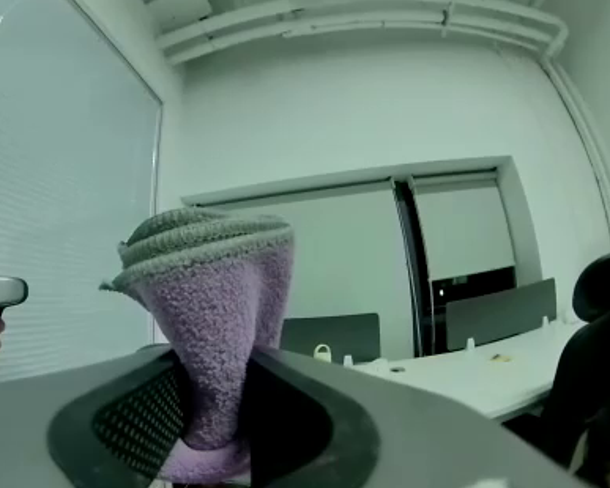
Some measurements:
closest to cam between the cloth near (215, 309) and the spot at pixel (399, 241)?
cloth near (215, 309)
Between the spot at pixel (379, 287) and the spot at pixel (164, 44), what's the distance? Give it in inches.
87.8
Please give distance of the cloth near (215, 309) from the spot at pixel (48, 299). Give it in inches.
36.3
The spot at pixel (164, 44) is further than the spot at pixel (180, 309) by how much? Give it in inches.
44.5
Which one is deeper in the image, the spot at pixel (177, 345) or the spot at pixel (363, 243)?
spot at pixel (363, 243)
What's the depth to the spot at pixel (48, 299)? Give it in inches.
19.2
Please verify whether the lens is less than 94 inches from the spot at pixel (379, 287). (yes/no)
Yes
